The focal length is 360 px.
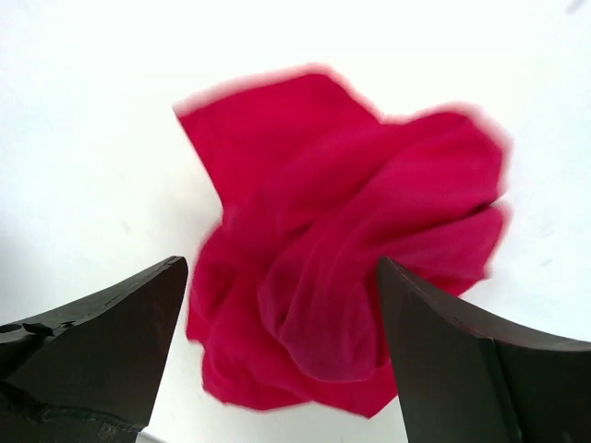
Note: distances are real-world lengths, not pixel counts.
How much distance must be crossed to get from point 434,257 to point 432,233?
0.013 metres

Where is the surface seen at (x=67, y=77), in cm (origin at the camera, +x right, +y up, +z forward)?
(-19.5, 12.8, 30.6)

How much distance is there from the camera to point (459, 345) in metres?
0.077

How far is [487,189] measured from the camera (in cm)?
22.1

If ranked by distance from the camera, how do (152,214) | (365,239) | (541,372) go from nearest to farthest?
1. (541,372)
2. (365,239)
3. (152,214)

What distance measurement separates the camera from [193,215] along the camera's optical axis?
314 millimetres

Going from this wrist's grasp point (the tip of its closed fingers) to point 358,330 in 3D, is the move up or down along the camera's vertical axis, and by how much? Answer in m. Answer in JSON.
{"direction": "down", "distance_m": 0.042}

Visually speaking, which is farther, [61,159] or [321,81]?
[61,159]

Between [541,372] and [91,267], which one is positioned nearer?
[541,372]

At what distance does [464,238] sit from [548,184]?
121 mm

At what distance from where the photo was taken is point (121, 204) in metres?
0.322

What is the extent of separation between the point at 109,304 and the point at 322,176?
0.537 feet

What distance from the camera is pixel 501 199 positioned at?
277mm

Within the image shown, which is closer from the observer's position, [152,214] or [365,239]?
[365,239]

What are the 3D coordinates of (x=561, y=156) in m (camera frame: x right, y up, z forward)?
(0.197, 0.053, 0.265)

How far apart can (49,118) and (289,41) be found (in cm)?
22.2

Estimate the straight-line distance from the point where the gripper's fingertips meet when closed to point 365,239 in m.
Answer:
0.072

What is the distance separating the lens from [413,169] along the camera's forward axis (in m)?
0.217

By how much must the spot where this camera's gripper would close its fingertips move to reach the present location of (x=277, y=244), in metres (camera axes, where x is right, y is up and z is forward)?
(-0.006, 0.005, 0.103)

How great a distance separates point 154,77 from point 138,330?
10.00 inches

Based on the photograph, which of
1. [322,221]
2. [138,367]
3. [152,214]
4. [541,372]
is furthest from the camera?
[152,214]

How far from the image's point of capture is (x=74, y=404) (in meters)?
0.076

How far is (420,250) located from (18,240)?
1.199 ft

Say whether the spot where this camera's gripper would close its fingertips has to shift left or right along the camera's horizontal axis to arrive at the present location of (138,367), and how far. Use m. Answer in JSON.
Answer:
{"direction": "left", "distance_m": 0.040}

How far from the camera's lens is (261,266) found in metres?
0.274

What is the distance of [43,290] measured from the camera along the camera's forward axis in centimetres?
35.1

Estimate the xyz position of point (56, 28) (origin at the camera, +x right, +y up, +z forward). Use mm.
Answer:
(-200, 167, 299)
